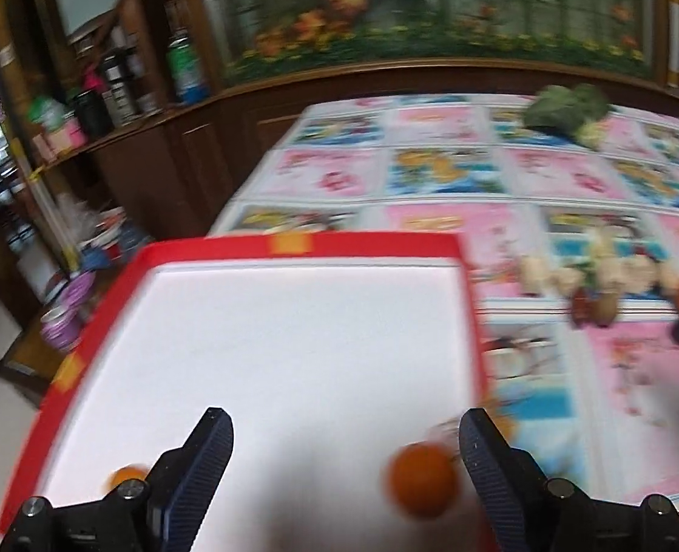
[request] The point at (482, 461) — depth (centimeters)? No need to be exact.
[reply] Around 9 cm.
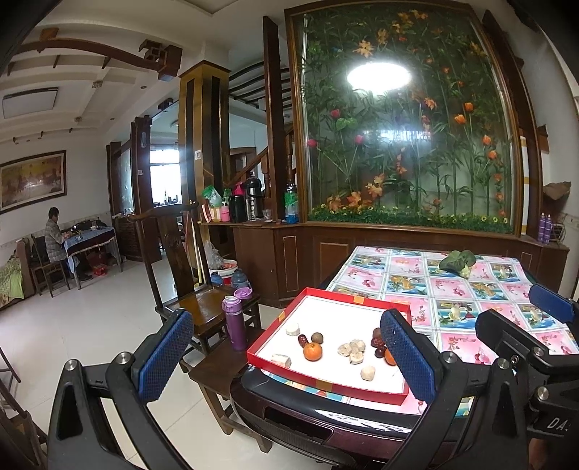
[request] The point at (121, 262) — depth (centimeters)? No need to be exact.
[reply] Around 332 cm.
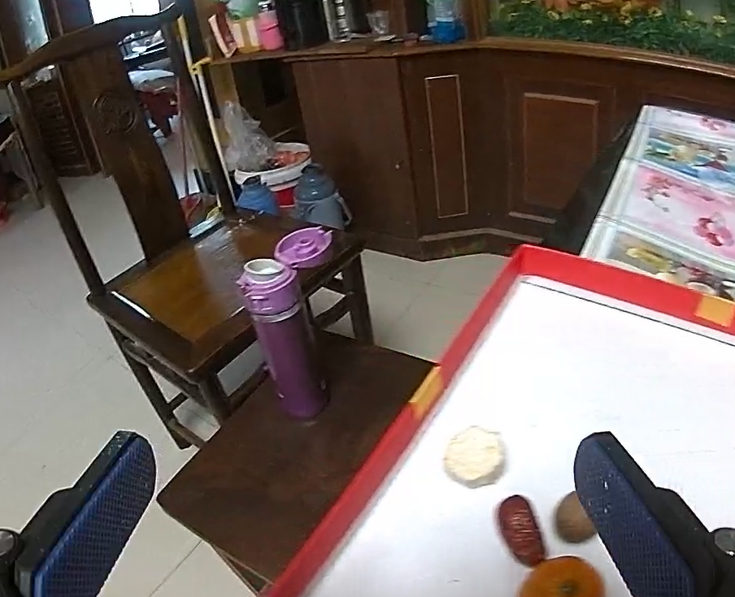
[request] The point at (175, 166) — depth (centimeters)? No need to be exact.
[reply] Around 291 cm.
